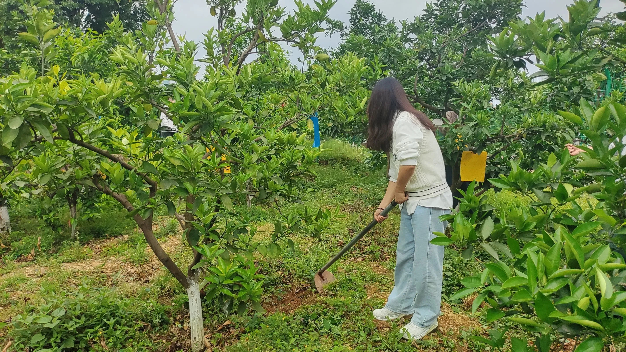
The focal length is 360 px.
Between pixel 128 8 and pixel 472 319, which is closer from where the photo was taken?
pixel 472 319

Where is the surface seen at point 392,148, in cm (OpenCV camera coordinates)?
(53, -18, 243)

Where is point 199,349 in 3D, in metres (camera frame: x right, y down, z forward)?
(-0.73, 1.12, 2.35)

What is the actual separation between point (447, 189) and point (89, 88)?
2.10m

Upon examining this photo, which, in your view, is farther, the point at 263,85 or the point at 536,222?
the point at 263,85

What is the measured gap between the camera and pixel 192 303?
92.5 inches

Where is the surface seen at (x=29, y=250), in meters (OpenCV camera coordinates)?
(-3.02, 0.80, 3.89)

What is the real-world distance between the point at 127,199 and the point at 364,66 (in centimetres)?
208

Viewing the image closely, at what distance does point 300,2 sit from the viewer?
2.55 meters

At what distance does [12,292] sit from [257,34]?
115 inches

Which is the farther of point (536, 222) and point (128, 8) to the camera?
point (128, 8)

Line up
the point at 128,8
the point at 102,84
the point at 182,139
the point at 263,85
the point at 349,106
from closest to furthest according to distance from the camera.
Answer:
the point at 102,84 < the point at 182,139 < the point at 263,85 < the point at 349,106 < the point at 128,8

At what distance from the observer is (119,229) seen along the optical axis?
4562mm

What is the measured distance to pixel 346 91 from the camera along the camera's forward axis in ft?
9.12

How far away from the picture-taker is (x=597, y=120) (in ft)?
3.76

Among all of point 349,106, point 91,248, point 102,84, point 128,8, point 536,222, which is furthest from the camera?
point 128,8

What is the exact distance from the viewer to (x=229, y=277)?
2244mm

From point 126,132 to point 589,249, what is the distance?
2.26 m

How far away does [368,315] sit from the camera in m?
2.71

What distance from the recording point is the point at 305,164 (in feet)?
7.20

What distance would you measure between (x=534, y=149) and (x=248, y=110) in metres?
2.54

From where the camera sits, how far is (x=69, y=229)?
14.5ft

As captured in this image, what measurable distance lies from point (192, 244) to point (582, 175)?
81.6 inches
